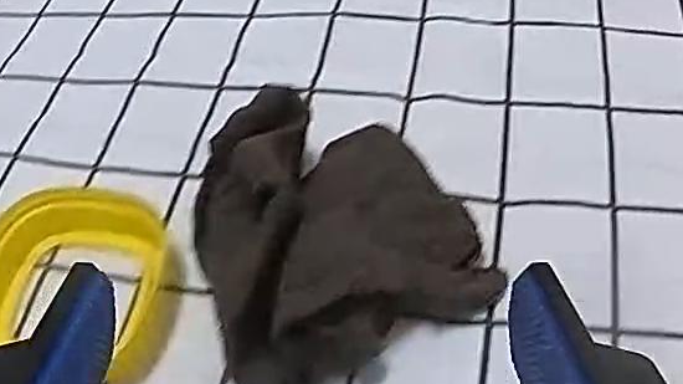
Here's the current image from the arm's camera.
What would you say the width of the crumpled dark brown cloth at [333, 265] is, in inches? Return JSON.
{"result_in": 3.1}
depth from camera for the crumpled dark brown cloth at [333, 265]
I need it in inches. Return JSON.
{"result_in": 8.1}
